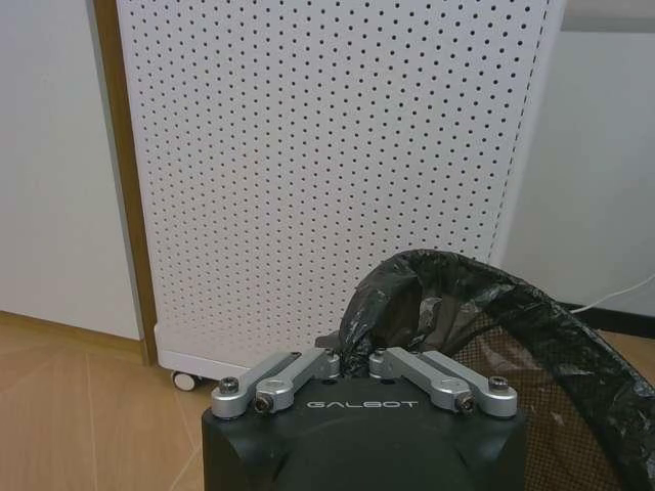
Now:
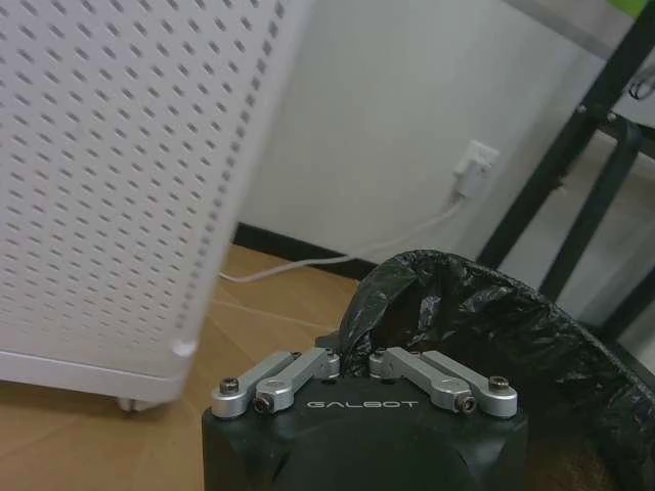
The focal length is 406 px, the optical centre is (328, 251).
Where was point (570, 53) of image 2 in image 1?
out of view
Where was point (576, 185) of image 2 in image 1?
out of view
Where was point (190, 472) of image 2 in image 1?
out of view
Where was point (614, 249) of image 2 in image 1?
out of view
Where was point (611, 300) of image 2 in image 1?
out of view
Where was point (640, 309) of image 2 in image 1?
out of view
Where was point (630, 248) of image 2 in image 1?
out of view
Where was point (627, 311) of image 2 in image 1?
out of view
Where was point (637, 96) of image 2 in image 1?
out of view
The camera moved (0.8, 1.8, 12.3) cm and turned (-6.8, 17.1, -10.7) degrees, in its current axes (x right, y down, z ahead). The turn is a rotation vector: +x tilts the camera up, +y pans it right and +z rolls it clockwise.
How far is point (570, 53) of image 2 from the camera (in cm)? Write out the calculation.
In image 1: out of view, so can't triangulate
Depth by eye: about 84.3 cm
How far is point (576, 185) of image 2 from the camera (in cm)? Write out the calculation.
In image 1: out of view, so can't triangulate
Depth by eye: about 96.0 cm
